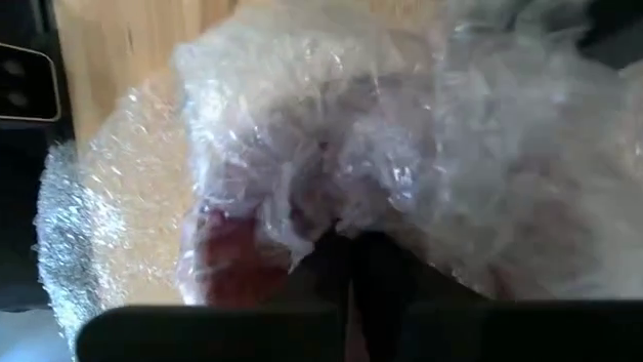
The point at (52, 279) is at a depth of 24 cm.
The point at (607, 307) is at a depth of 4 cm.
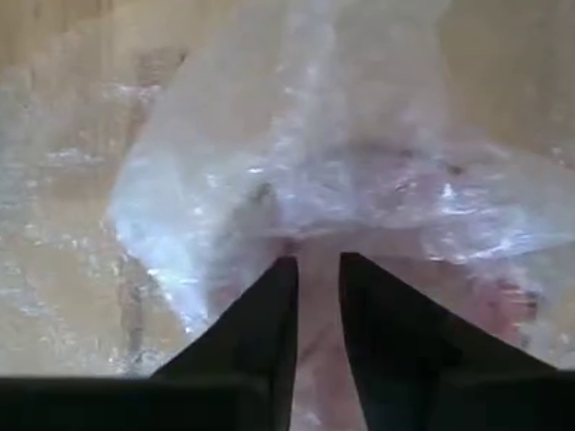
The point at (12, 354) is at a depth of 24 cm.
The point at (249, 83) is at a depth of 21 cm.
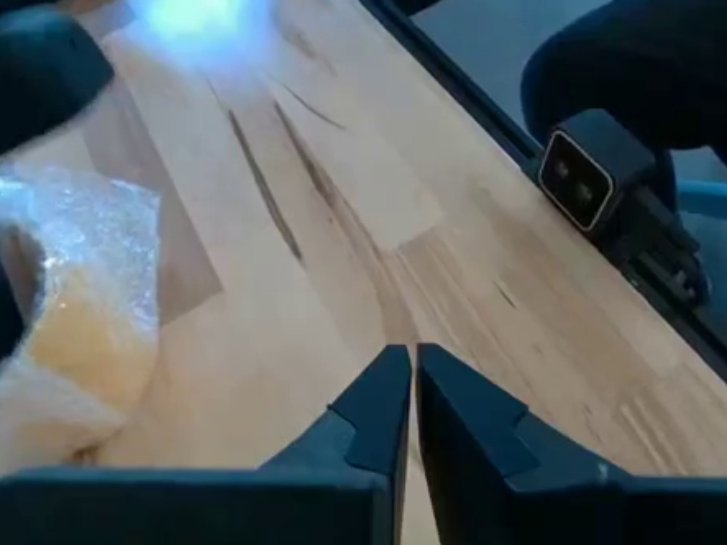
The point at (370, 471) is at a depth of 6 cm.
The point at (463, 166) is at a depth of 32 cm.
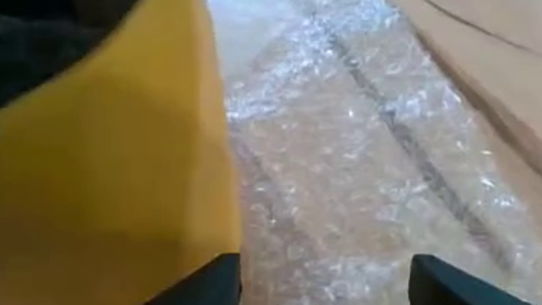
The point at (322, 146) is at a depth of 18 cm.
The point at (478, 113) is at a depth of 18 cm.
